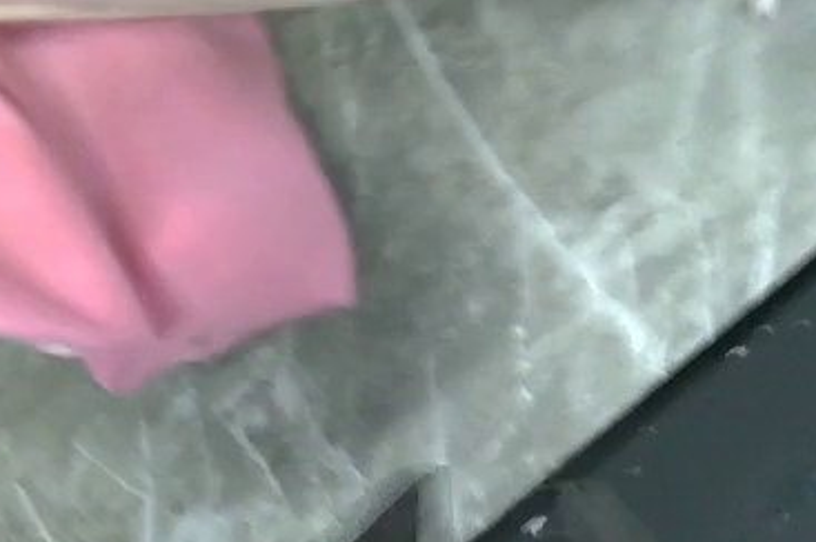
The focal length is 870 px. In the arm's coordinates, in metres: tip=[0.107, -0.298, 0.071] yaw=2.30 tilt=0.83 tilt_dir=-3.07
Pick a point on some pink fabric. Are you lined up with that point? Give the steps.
Pink fabric: at (96, 189)
Spot straight below the gripper: (360, 415)
Gap right in the picture ≈ -0.052 m
Gap up in the picture ≈ 0.051 m
Picture right, in the arm's axes = (cos(yaw), sin(yaw)) = (cos(2.30), sin(2.30)) = (-0.666, 0.746)
Picture up, in the arm's axes = (-sin(yaw), cos(yaw)) = (-0.746, -0.666)
Move = gap right × picture right + gap up × picture up = -0.052 × (-0.666, 0.746) + 0.051 × (-0.746, -0.666) = (-0.003, -0.073) m
New position = tip + move = (0.107, -0.298) + (-0.003, -0.073) = (0.104, -0.371) m
Distance to move = √((-0.003)² + (-0.073)²) = 0.073 m
Lined up (within 0.02 m)? 0.073 ≥ 0.02, so no
